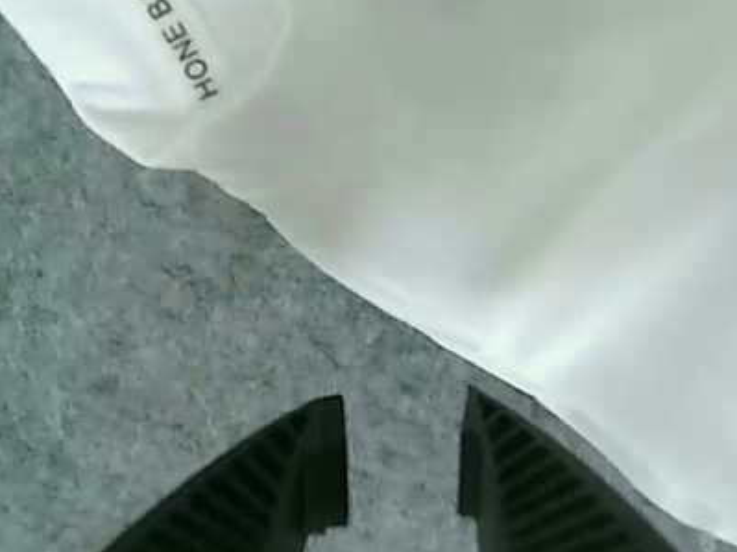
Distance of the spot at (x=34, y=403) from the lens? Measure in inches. 7.6
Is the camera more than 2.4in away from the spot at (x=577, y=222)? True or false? True
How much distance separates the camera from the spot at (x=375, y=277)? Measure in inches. 6.3
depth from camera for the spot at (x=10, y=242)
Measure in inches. 7.3
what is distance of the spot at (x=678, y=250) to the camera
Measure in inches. 5.7
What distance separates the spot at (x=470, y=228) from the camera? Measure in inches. 6.1
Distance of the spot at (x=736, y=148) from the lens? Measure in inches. 5.6
